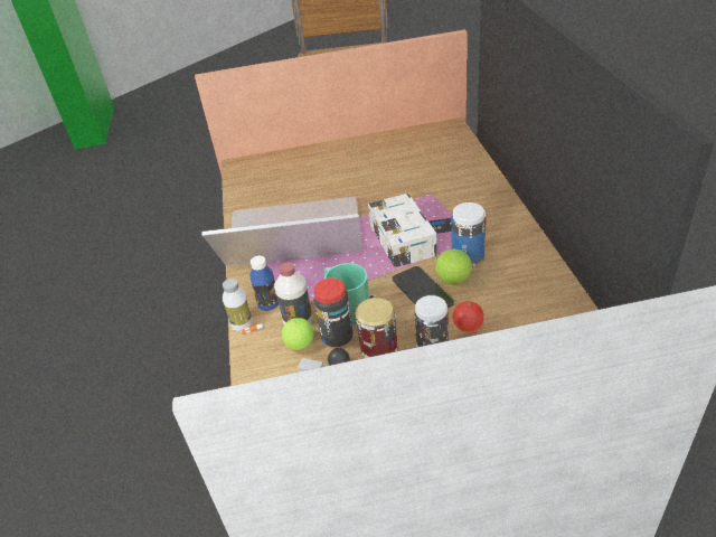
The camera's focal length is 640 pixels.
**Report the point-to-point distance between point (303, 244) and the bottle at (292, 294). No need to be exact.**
0.2 metres

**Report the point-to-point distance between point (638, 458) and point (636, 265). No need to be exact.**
0.4 metres

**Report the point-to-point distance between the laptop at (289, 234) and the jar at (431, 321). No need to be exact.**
0.4 metres

